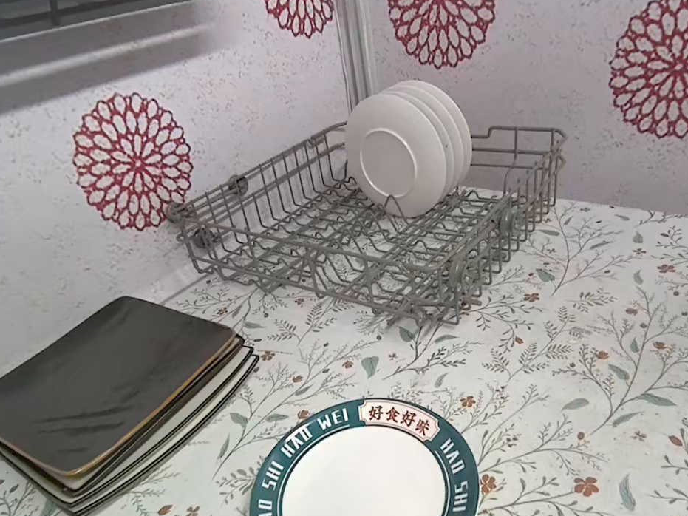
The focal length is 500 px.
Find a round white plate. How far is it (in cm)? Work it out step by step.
Location: (394, 145)
Endpoints: (353, 177), (436, 133)
Size in pixels = √((436 − 353)² + (177 − 133)²) = 94 px
Physical size ≈ 14.2 cm
Distance from the camera = focal length × physical size / size in pixels = 500 × 14.2 / 94 = 75.5 cm
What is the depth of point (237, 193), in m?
0.822
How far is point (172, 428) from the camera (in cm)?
46.4
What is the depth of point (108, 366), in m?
0.513
